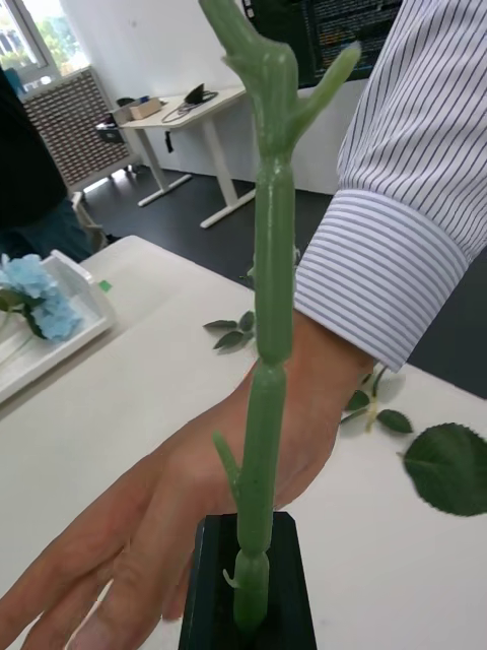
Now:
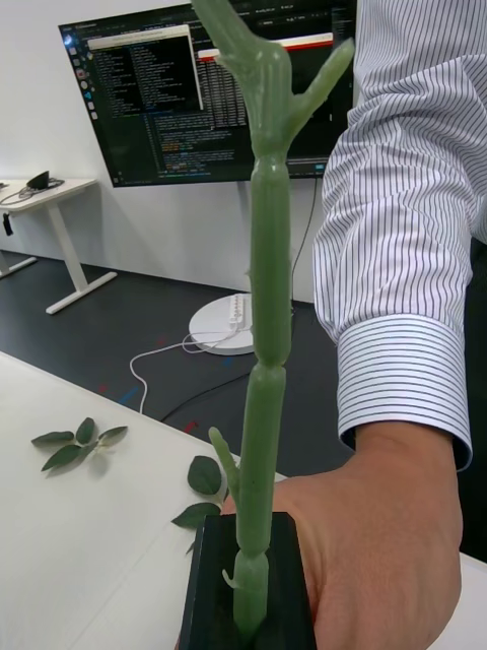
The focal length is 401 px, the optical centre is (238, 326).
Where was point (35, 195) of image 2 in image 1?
[191, 110]
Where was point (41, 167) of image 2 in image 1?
[197, 80]
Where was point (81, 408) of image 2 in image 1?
[242, 303]
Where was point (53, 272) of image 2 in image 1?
[206, 188]
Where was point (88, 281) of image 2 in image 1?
[238, 196]
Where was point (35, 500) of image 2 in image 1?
[208, 370]
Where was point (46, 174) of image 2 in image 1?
[201, 87]
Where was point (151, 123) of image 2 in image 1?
[310, 12]
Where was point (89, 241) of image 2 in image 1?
[240, 155]
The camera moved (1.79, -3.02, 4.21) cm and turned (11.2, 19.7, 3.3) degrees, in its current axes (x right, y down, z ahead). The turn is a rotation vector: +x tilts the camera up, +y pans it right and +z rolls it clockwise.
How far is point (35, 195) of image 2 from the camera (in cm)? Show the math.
In image 1: (191, 110)
Lens distortion: small
Without the rotation = (191, 110) rotated by (-11.2, -19.7, -3.3) degrees = (39, 193)
Parallax in x = 39 - 35 = 4 px, too small to triangulate
Depth ≈ 243.9 cm
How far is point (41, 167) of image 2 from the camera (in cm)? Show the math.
In image 1: (197, 80)
Lens distortion: small
Without the rotation = (197, 80) rotated by (-11.2, -19.7, -3.3) degrees = (45, 166)
Parallax in x = 45 - 41 = 4 px, too small to triangulate
Depth ≈ 282.4 cm
